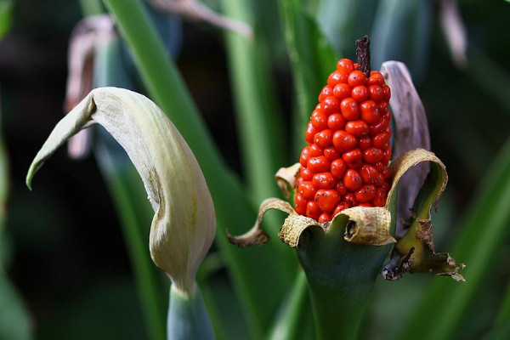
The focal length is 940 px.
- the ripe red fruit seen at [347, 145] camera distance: 41.1 centimeters
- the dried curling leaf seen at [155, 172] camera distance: 40.5 centimeters
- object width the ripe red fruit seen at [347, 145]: 3.8 centimeters
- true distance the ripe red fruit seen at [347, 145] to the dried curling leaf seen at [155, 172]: 8.4 centimeters
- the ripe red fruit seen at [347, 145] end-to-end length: 7.0 centimeters
